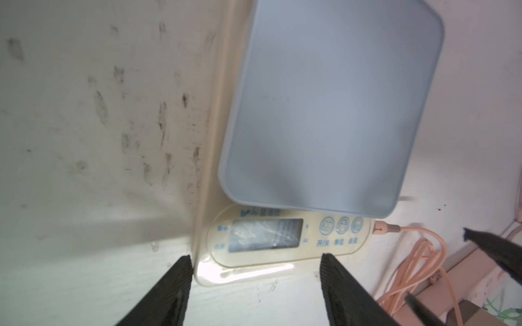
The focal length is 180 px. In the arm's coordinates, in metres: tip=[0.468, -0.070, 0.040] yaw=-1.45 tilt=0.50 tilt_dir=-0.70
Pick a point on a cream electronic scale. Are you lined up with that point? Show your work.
Cream electronic scale: at (282, 254)
Going straight down, the gripper lands at: (252, 253)
Error right in the picture ≈ 0.019 m
Error up in the picture ≈ -0.006 m
Picture right, in the arm's axes = (cos(yaw), sin(yaw)) = (cos(-1.45), sin(-1.45)) = (0.121, -0.993)
Picture up, in the arm's axes = (-sin(yaw), cos(yaw)) = (0.993, 0.121)
Move = error right × picture right + error up × picture up = 0.019 × (0.121, -0.993) + (-0.006) × (0.993, 0.121) = (-0.004, -0.020) m
Goal = tip + move = (0.468, -0.070) + (-0.004, -0.020) = (0.464, -0.090) m
Length of the move = √((-0.004)² + (-0.020)²) = 0.02040 m
Lined up (within 0.02 m)? 0.02040 ≥ 0.02, so no
